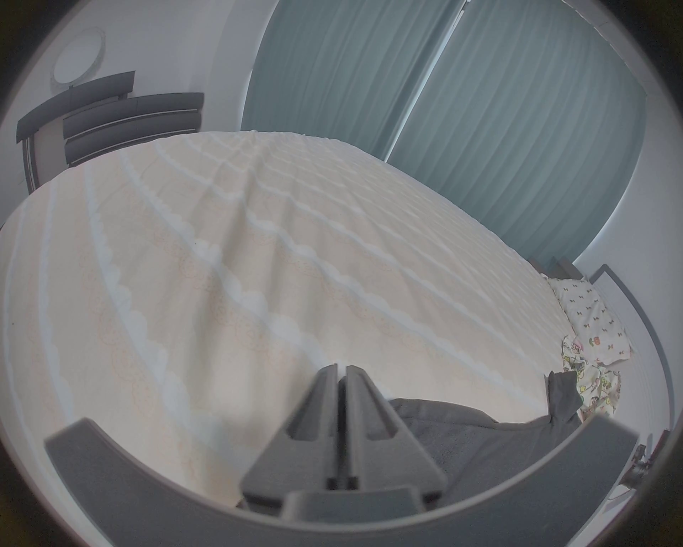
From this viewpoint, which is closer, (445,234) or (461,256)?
(461,256)

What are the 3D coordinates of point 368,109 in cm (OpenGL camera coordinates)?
(20.0, 121.1, -107.2)

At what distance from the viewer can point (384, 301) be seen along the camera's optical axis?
176mm

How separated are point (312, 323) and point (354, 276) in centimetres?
7.0

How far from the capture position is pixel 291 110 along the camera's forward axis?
49.84 inches

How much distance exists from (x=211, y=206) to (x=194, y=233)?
0.051 metres

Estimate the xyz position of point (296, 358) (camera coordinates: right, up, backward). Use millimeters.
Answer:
(-28, -54, -110)

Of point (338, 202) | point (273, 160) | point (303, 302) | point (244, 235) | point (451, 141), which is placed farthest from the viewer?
point (451, 141)

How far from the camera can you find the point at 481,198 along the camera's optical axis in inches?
42.58

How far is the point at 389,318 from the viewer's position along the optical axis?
0.534ft

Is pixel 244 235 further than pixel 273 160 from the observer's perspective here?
No

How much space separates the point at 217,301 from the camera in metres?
0.112

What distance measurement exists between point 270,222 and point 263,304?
0.105 meters

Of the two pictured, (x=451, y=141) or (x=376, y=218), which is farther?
(x=451, y=141)

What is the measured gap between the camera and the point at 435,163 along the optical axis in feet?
3.614

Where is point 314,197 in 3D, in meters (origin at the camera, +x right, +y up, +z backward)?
(-0.041, 0.119, -0.275)

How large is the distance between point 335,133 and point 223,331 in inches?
64.64

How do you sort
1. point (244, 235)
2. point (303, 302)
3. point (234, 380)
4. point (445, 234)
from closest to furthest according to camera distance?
point (234, 380), point (303, 302), point (244, 235), point (445, 234)

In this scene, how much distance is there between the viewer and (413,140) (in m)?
1.080

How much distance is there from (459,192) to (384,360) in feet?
4.779

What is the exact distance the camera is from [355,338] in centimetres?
13.6

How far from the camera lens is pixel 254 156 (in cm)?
32.1

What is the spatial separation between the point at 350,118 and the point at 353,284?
154.9 cm
